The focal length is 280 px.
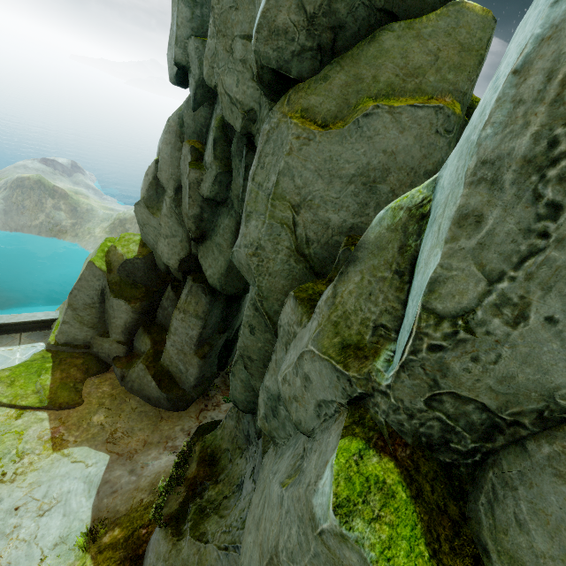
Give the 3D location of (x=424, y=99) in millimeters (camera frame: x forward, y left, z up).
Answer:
(4211, -2112, 2731)

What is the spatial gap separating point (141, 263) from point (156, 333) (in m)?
3.82

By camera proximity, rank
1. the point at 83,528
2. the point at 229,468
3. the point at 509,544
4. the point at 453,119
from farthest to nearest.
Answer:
the point at 83,528, the point at 229,468, the point at 453,119, the point at 509,544

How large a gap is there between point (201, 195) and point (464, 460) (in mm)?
10191

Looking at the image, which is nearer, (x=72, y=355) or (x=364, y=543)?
(x=364, y=543)

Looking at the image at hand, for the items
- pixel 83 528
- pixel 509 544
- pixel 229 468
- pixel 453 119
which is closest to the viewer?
pixel 509 544

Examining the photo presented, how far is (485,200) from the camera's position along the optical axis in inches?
61.2

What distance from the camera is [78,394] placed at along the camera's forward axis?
44.5 ft

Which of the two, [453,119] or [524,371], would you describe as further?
[453,119]

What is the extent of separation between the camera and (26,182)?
138 feet

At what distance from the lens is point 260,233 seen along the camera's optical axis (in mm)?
4520

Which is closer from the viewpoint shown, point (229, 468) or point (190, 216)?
point (229, 468)

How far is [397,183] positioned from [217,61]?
5706 mm

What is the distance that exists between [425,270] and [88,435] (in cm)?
1559

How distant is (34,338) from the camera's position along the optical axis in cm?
1611

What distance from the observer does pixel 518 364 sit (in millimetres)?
1583

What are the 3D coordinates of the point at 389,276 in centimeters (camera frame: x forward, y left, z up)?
(229, -86, 5)

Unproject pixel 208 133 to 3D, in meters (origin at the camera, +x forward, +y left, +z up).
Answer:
(10.48, 2.77, 5.55)

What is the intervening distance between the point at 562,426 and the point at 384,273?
1.35 metres

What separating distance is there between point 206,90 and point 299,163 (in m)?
8.17

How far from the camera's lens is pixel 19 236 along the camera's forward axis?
41.0 meters

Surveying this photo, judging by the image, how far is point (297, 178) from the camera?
14.0 feet

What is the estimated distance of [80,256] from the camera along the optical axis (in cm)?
4172
